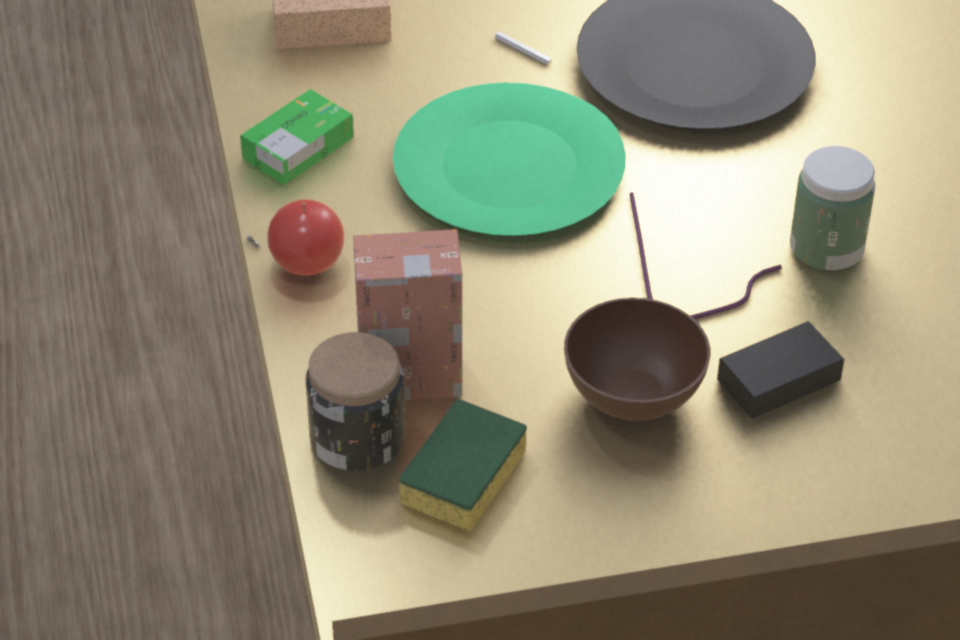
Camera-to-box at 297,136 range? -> 2.38 metres
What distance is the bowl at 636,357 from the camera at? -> 2.19 metres
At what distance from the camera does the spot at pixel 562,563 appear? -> 2.02 metres
